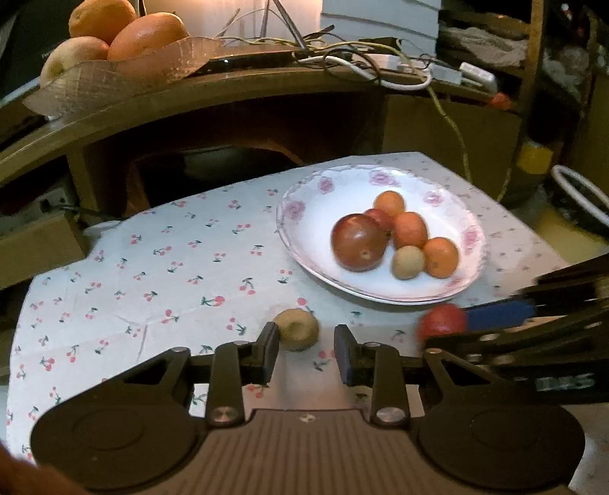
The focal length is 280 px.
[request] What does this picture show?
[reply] A black gripper reaches towards a small round fruit on a table with a patterned cloth, with a plate of fruit nearby and a cluttered desk behind.
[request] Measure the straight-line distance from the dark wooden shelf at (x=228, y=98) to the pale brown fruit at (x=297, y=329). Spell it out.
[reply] twenty-four centimetres
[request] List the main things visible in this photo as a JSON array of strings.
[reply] ["black gripper jaws", "plate", "small round fruits", "patterned tablecloth", "bowl of large fruit", "cables", "wooden desk", "shelves"]
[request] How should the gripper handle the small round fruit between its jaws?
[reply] Close the jaws slowly and grip it gently so it doesn't get squashed or roll away.
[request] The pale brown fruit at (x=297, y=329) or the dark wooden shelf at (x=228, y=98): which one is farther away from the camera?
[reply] the dark wooden shelf
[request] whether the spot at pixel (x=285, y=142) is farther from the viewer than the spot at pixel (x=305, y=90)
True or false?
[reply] true
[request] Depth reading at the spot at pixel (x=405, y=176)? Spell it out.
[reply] twenty-eight centimetres
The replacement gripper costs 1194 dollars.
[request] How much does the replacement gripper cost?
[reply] The replacement gripper costs 1194 dollars.
